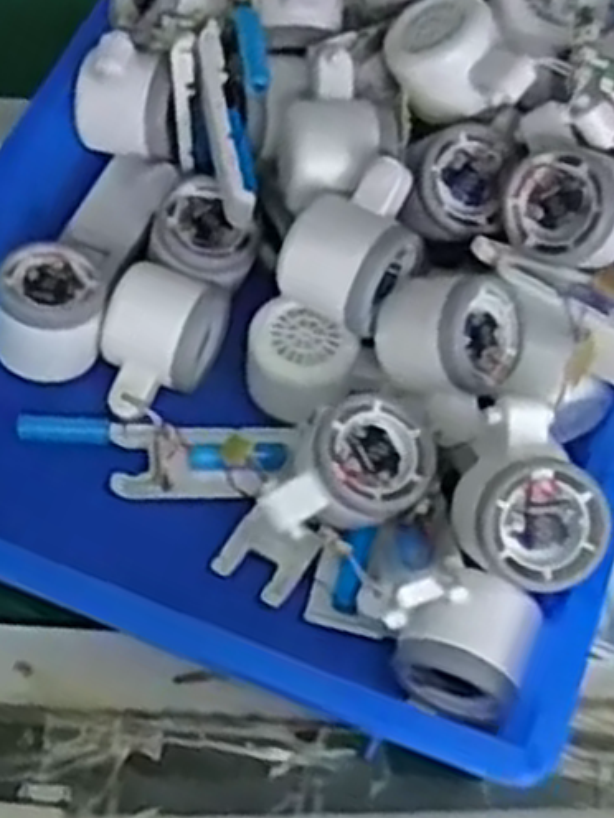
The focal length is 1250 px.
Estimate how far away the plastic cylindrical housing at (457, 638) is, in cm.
56.9
